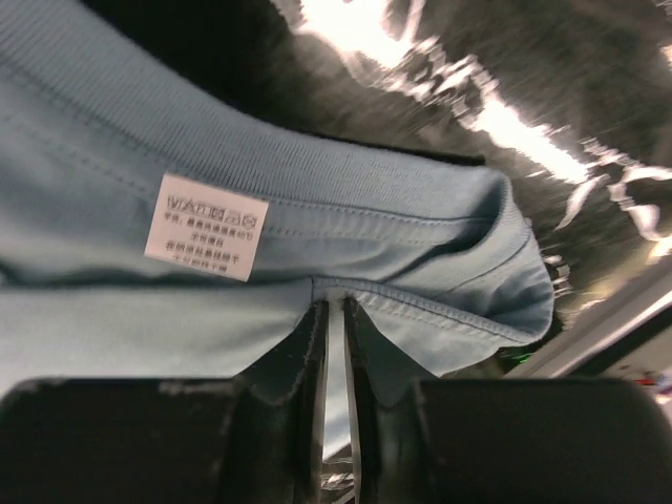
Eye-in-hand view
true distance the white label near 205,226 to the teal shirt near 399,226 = 0.058 m
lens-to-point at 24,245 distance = 0.100 m
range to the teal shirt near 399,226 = 0.128 m
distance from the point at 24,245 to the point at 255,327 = 0.068 m
